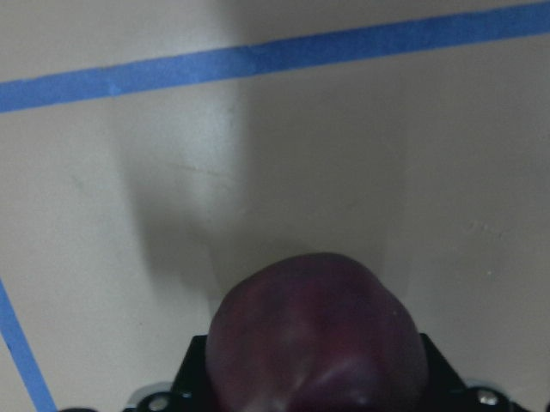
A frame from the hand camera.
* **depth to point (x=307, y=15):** 126 mm
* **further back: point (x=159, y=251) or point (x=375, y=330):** point (x=159, y=251)
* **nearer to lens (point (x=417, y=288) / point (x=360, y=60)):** point (x=360, y=60)
